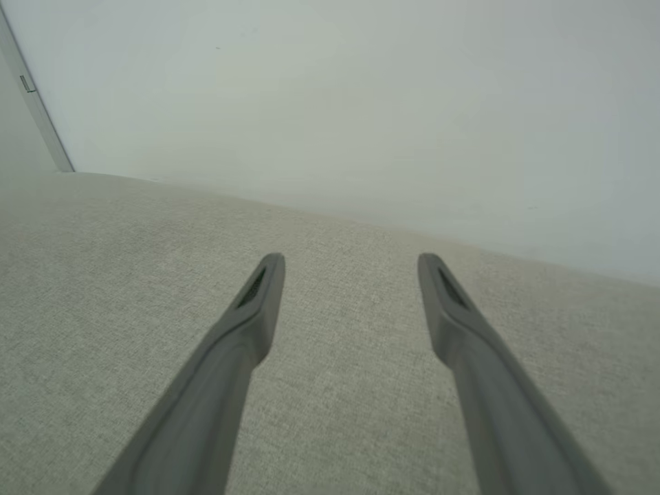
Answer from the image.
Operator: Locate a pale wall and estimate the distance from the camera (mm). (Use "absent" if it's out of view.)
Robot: (389, 103), 453 mm
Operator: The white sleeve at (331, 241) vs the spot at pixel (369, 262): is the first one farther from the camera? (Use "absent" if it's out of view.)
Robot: absent
